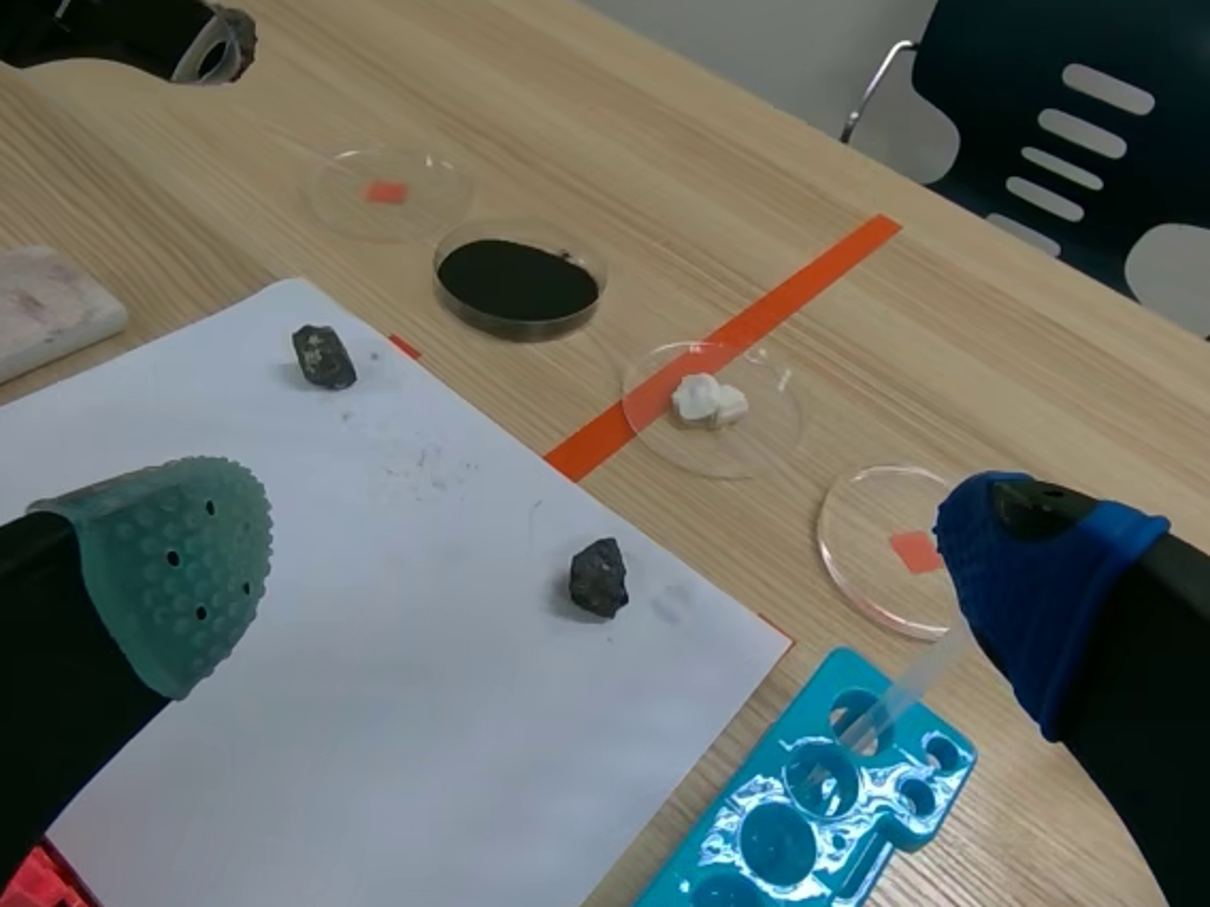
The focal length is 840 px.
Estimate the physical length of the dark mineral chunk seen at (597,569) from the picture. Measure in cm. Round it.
3
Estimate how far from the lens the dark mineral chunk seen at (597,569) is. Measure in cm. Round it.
31
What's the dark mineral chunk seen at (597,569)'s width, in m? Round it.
0.02
